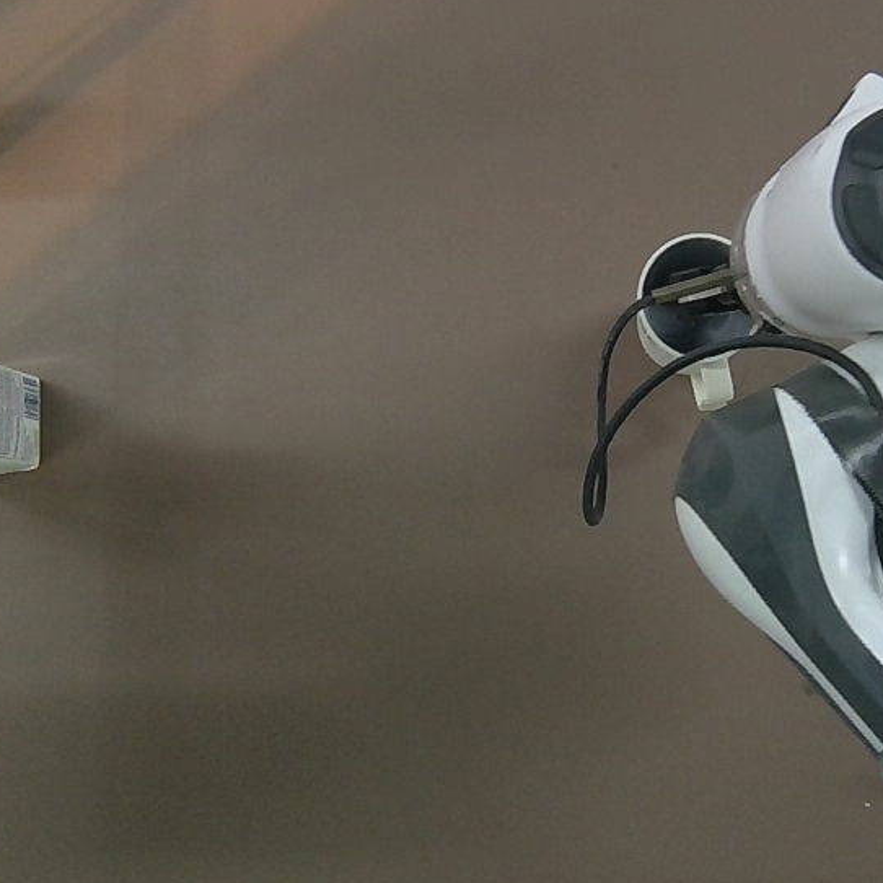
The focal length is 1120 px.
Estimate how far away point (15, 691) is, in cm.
82.7
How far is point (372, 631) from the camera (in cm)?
84.4
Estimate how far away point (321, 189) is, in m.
0.878
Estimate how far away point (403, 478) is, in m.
0.851
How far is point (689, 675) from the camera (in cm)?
83.6
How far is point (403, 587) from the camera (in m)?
0.843
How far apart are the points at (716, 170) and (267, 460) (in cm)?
41.3
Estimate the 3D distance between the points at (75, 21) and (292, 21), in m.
0.172
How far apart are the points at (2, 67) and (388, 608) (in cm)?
52.7
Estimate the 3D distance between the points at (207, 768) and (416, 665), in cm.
17.1
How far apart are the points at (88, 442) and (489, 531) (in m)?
0.313
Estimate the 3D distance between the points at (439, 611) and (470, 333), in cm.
21.4
